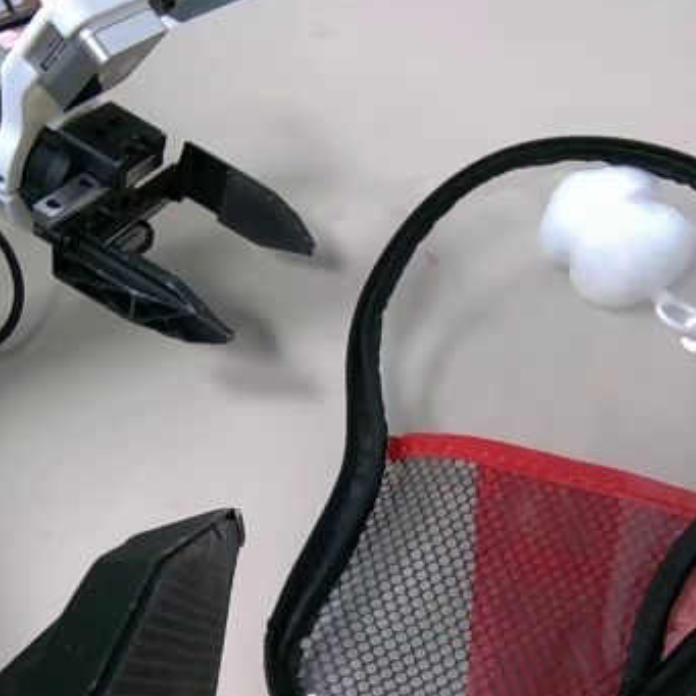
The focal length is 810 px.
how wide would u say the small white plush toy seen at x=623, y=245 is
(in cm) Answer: 6.6 centimeters
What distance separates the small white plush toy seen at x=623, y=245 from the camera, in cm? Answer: 34.0 centimeters
